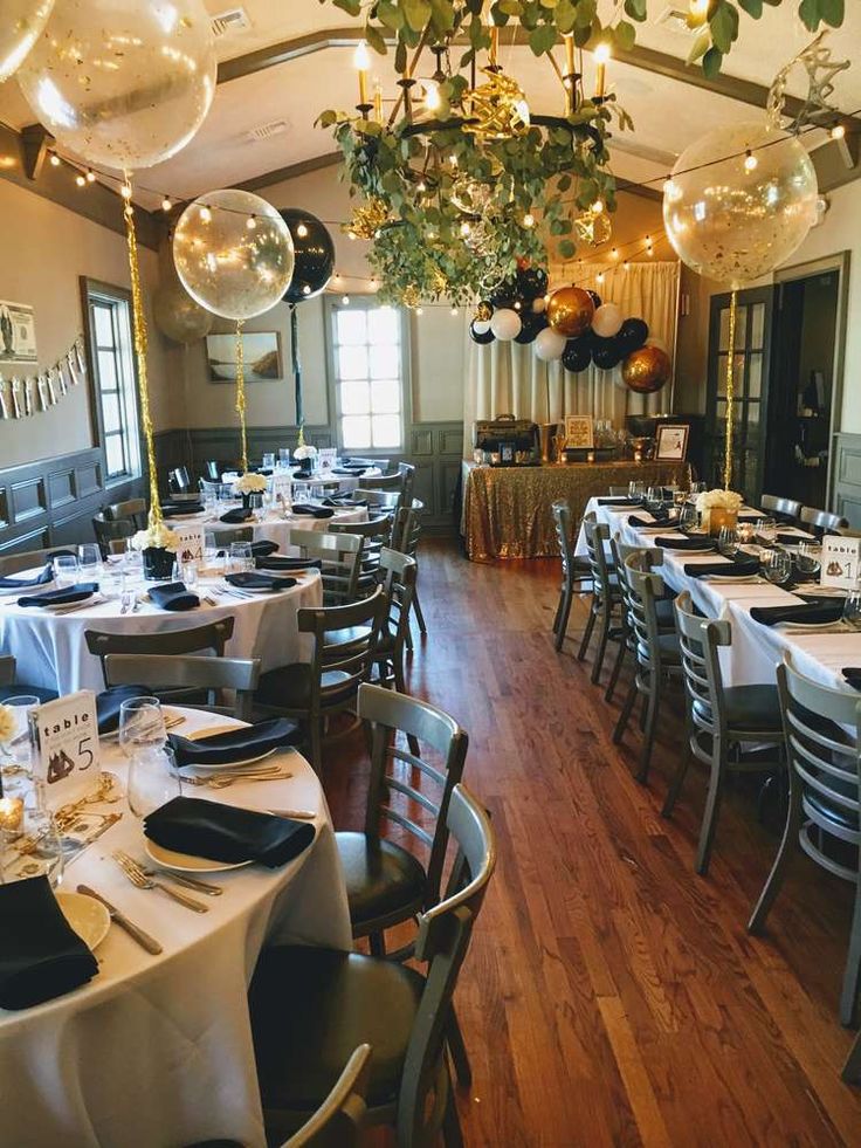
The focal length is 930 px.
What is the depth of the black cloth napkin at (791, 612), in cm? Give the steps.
Edge pixels: (750, 615), (843, 610)
Actual size: about 34.4 cm
Size in pixels = sqrt((843 - 750)^2 + (615 - 610)^2) = 93 px
Depth = focal length * actual size / size in pixels = 930 * 34.4 / 93 = 344.0 cm
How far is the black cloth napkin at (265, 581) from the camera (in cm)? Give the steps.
Edge pixels: (225, 580), (296, 582)
Actual size: about 30.4 cm
Size in pixels = sqrt((296 - 225)^2 + (582 - 580)^2) = 71 px
Depth = focal length * actual size / size in pixels = 930 * 30.4 / 71 = 398.2 cm
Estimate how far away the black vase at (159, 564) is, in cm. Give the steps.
Edge pixels: (159, 547), (159, 581)
Actual size: about 15.2 cm
Size in pixels = 581 - 547 = 34 px
Depth = focal length * actual size / size in pixels = 930 * 15.2 / 34 = 415.8 cm
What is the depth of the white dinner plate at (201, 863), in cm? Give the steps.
Edge pixels: (144, 840), (251, 864)
Actual size: about 20.5 cm
Size in pixels = sqrt((251 - 144)^2 + (864 - 840)^2) = 110 px
Depth = focal length * actual size / size in pixels = 930 * 20.5 / 110 = 173.3 cm
